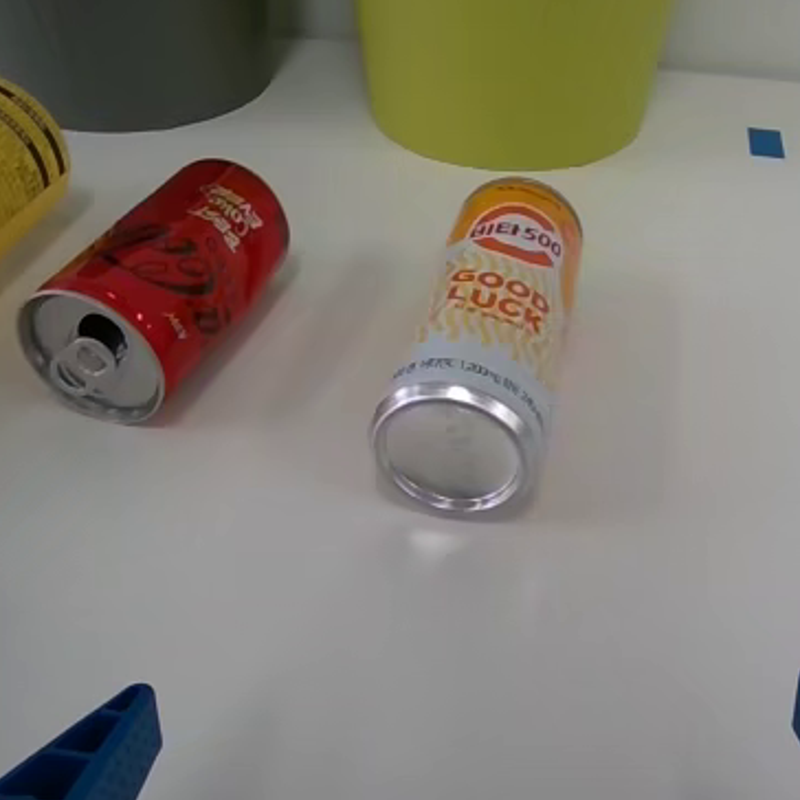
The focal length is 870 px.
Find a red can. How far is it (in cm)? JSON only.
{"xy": [157, 286], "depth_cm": 27.9}
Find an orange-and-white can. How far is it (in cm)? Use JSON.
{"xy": [486, 348], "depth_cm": 25.1}
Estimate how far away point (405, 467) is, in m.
0.265
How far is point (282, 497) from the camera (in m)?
0.278
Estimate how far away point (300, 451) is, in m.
0.293
